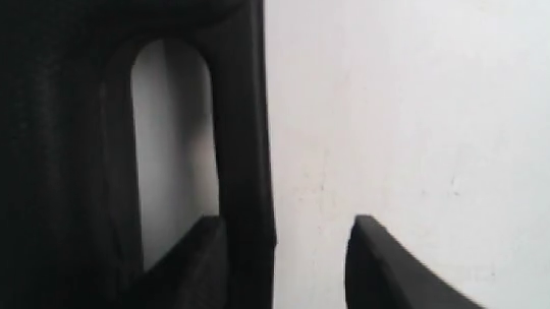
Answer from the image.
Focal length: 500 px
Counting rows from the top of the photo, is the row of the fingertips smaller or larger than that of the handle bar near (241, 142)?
larger
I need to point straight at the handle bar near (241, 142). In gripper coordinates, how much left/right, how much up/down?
left 1.2 cm, up 2.9 cm
